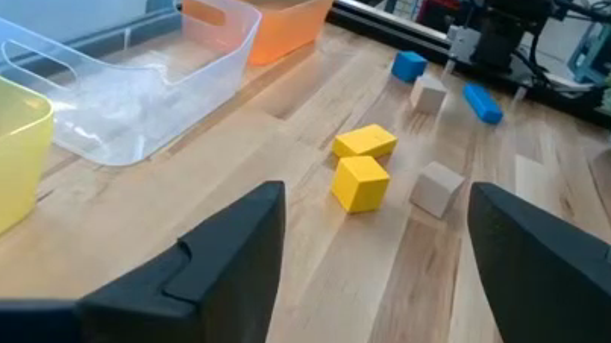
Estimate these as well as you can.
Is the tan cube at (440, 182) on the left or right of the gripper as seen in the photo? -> Right.
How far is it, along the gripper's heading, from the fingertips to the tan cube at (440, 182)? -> About 0.251 metres.
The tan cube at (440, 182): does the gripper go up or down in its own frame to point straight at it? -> Down.
